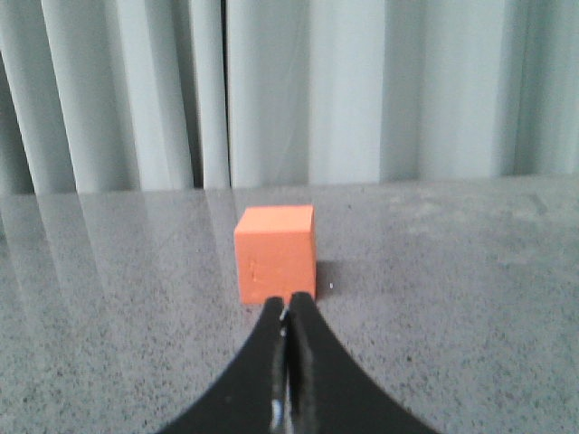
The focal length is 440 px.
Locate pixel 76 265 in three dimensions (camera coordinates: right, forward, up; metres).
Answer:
(-0.214, 0.456, -0.060)

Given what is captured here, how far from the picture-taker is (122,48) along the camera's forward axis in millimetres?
650

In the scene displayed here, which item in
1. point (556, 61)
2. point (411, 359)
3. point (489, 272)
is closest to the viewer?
point (411, 359)

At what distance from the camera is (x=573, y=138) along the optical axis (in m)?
0.63

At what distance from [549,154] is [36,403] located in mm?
687

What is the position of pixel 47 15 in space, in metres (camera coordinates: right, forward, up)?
(-0.339, 0.638, 0.271)

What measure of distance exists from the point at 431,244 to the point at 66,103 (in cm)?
56.9

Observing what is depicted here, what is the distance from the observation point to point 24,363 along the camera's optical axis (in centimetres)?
30.4

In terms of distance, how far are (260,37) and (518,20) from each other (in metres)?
0.35

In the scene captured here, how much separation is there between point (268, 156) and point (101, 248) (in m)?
0.28

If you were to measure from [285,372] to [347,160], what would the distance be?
599 mm

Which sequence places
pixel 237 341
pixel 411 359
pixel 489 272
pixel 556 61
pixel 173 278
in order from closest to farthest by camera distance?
pixel 411 359
pixel 237 341
pixel 489 272
pixel 173 278
pixel 556 61

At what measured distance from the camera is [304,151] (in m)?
0.69

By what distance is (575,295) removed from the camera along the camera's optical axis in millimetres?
336

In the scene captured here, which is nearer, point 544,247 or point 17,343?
point 17,343

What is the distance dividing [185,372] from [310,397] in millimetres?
233

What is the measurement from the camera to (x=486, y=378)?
0.850 feet

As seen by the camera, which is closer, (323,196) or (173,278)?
(173,278)

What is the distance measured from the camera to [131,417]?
24.9 centimetres

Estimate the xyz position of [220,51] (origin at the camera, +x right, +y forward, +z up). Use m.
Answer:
(-0.095, 0.638, 0.220)

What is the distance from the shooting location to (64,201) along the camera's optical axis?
2.278ft

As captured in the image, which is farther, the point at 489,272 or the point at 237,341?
the point at 489,272

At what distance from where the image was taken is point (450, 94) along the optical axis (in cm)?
63.9
